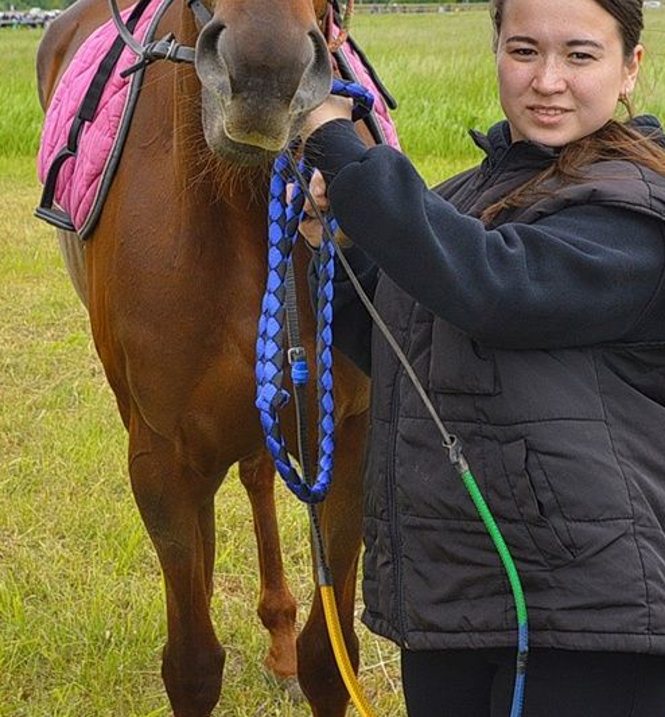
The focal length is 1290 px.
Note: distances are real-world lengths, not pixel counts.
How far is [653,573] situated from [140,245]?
4.17 ft

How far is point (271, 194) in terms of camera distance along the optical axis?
7.36 ft

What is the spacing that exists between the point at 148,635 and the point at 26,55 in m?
20.0

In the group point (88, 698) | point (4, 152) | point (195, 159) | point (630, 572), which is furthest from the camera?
point (4, 152)

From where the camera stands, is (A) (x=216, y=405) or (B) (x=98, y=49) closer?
(A) (x=216, y=405)

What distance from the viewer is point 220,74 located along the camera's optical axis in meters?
1.80

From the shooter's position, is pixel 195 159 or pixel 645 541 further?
pixel 195 159

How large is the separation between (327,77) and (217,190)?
0.69 meters

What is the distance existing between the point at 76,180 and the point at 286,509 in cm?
227

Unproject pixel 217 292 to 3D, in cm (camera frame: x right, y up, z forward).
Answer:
(-23, 13, 256)

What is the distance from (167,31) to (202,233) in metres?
0.52

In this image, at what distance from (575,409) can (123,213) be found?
4.09 ft

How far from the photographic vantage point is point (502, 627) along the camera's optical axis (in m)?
1.88

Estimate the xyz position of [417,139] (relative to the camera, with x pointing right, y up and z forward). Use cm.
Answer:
(97, 249, 1463)

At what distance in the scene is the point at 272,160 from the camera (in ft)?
7.22

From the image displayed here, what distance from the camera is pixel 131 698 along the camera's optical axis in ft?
12.3

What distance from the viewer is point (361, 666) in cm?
404

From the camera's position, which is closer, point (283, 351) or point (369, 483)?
point (369, 483)

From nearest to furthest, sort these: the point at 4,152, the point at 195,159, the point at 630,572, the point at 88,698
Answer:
the point at 630,572 < the point at 195,159 < the point at 88,698 < the point at 4,152

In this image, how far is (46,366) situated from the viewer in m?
6.73

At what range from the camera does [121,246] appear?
270 centimetres

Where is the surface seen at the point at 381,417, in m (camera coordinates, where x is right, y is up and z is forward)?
(0.08, -0.09, 2.06)

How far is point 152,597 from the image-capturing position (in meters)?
4.26
